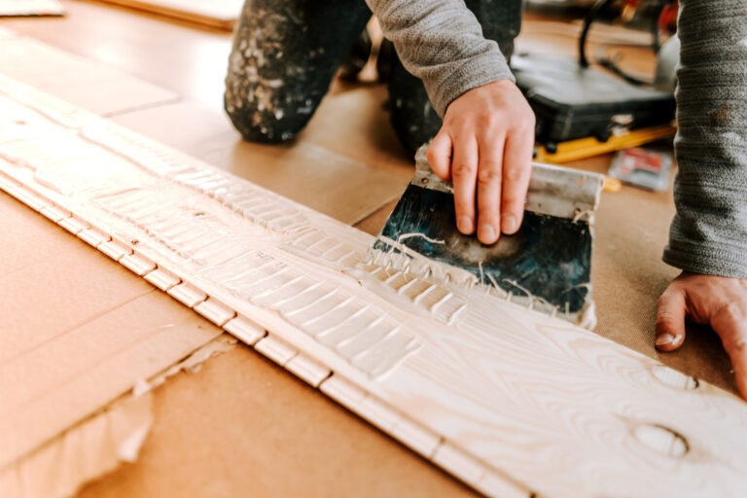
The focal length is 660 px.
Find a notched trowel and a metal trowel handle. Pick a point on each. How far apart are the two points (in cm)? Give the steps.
Notched trowel: at (512, 259), depth ≈ 63.5 cm
Metal trowel handle: at (541, 188), depth ≈ 62.9 cm
Difference across the image ≈ 7.3 cm
Depth difference = 63.5 - 62.9 = 0.6 cm
Distance = √(difference across the image² + depth difference²) = √(7.3² + 0.6²) = 7.3 cm
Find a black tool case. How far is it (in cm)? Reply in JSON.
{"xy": [585, 100], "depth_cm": 106.5}
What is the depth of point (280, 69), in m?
0.971
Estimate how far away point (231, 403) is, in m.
0.563
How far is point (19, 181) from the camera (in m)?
0.760
